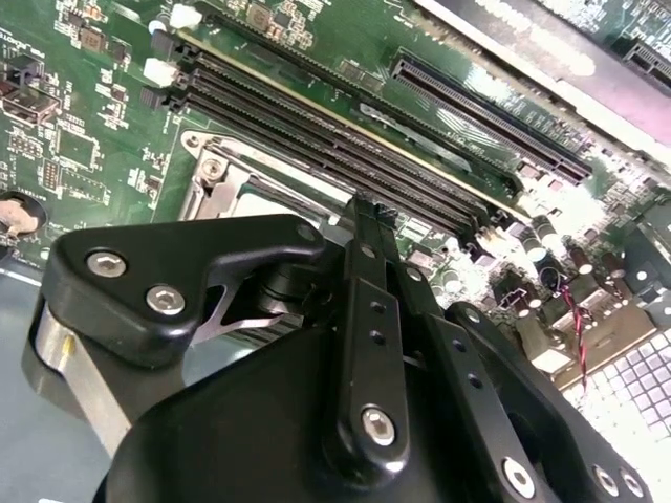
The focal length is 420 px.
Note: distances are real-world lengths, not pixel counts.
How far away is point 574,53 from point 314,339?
0.08 m

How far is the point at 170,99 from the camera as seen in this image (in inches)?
5.91

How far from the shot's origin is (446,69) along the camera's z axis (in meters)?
0.15

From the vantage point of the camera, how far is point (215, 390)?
0.06 m

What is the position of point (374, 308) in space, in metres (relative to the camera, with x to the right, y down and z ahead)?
(0.009, 0.013, 0.093)

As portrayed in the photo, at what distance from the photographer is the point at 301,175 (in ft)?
0.60

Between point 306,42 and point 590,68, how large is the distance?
0.319 ft

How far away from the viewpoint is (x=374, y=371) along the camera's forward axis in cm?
7.2

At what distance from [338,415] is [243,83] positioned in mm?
136

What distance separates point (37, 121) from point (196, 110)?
0.202 feet

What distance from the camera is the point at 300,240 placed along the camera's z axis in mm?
109

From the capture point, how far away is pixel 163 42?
0.441ft

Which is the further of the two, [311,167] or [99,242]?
[311,167]

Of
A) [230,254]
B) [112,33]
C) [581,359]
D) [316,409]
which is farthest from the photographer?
[581,359]

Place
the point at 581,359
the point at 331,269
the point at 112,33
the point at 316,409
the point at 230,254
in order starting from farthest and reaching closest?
the point at 581,359 → the point at 112,33 → the point at 331,269 → the point at 230,254 → the point at 316,409

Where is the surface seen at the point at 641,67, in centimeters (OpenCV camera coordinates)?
(10.2, -6.0, 13.7)

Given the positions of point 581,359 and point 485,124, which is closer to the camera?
point 485,124

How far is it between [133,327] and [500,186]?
14.1cm

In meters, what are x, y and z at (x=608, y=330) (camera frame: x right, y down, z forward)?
(0.132, 0.039, 0.198)

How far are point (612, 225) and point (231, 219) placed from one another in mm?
176

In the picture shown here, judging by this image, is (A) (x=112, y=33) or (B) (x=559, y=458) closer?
(B) (x=559, y=458)

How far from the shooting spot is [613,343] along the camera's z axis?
0.19 m

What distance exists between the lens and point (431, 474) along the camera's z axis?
0.07 metres
